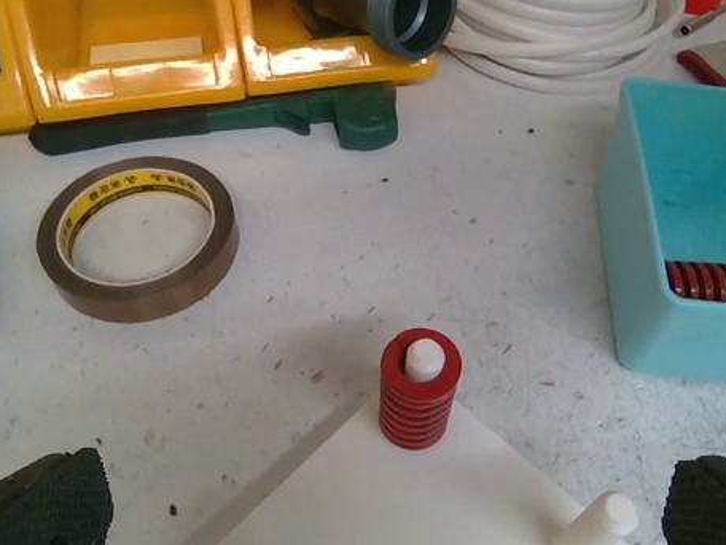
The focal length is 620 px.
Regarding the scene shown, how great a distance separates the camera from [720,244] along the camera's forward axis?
34.3 cm

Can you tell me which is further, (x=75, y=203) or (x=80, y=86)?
(x=80, y=86)

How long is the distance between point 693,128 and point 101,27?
403 millimetres

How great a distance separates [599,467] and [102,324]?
0.246 metres

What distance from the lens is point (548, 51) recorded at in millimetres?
407

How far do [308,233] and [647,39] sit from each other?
0.913ft

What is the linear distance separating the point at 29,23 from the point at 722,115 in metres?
0.388

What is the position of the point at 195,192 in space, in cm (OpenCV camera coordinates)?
(-9.4, -4.5, 35.2)

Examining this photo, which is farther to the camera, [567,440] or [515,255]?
[515,255]

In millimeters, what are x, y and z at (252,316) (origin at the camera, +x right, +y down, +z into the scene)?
(-55, 22, 316)

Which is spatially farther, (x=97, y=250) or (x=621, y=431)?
(x=97, y=250)

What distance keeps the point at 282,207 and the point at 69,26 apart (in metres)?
0.214

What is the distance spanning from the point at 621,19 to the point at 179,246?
325 millimetres

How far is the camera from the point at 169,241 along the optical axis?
1.129ft

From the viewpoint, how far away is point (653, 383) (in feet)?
0.966

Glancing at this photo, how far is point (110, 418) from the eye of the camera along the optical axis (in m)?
0.283

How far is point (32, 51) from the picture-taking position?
13.96 inches

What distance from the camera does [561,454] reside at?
0.899 ft

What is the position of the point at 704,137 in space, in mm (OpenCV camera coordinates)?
(191, -75, 338)

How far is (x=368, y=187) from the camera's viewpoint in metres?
0.369

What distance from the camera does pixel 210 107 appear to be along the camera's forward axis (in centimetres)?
38.4

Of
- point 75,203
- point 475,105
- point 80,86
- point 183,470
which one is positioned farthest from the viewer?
point 475,105

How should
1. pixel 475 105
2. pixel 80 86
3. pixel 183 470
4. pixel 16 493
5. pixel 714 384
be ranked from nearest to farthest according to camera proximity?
pixel 16 493 < pixel 183 470 < pixel 714 384 < pixel 80 86 < pixel 475 105
